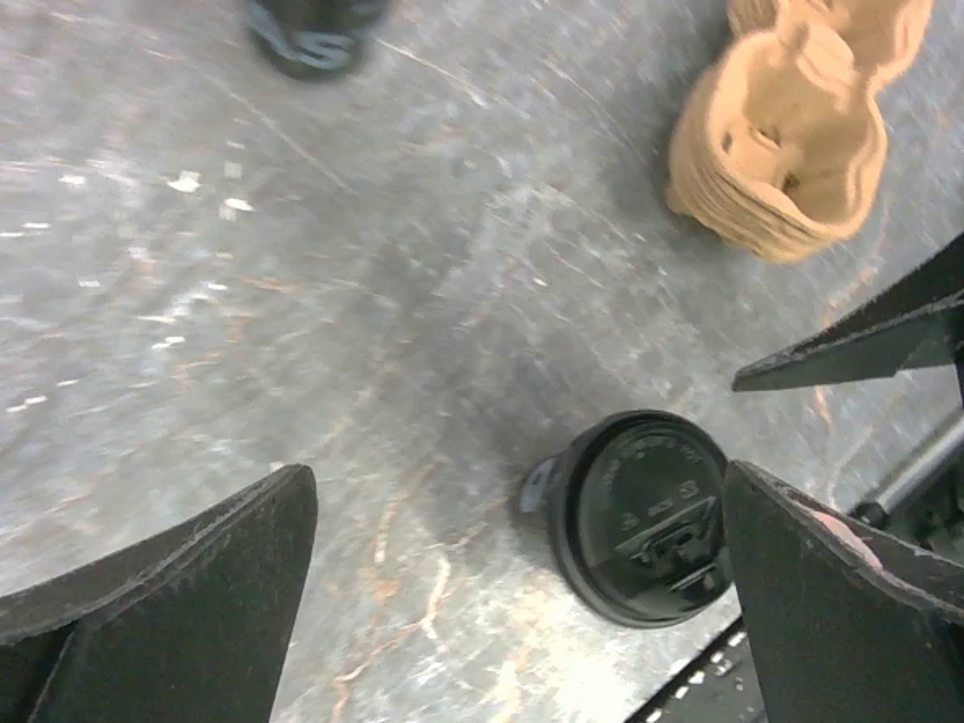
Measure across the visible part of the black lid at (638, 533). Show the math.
Real span ≈ 8.5 cm
Edges: (633, 412), (642, 625)
Span in the image = sqrt((642 - 633)^2 + (625 - 412)^2) = 213 px
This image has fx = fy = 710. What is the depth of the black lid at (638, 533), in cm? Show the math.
Depth = focal length * real span / span in the image = 710 * 8.5 / 213 = 28.3 cm
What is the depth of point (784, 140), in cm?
41.4
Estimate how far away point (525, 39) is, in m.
0.409
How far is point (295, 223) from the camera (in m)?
0.349
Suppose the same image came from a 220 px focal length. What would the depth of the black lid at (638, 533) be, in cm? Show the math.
Depth = focal length * real span / span in the image = 220 * 8.5 / 213 = 8.8 cm
